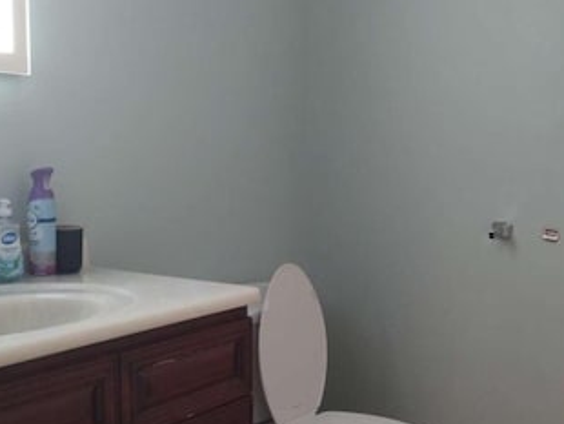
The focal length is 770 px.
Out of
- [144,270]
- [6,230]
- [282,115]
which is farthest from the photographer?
[282,115]

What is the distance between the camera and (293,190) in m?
2.71

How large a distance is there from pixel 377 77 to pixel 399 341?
90cm

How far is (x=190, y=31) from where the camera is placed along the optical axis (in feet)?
7.35

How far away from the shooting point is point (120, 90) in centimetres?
204

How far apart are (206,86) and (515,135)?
0.95 meters

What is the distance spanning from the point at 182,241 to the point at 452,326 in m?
0.93

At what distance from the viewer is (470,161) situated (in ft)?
7.98

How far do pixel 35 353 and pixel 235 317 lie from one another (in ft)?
1.67

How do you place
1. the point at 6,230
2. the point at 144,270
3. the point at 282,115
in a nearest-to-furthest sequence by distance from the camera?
the point at 6,230
the point at 144,270
the point at 282,115

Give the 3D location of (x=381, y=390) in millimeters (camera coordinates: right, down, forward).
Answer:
(348, 624, 2650)

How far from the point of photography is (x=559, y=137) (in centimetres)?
226

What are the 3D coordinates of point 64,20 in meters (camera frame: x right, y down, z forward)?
(-0.52, -0.45, 1.89)

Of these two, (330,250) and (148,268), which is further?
(330,250)

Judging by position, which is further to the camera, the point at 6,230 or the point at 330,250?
the point at 330,250

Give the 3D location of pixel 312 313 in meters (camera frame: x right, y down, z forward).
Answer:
(0.09, 0.31, 2.33)

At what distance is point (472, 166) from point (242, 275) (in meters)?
0.82

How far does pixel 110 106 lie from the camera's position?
201 cm

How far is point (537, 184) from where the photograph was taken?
2.31 m

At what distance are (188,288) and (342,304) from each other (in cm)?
115

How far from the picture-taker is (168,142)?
2.19 metres

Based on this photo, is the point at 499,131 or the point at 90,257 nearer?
the point at 90,257

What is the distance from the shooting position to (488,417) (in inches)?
95.7
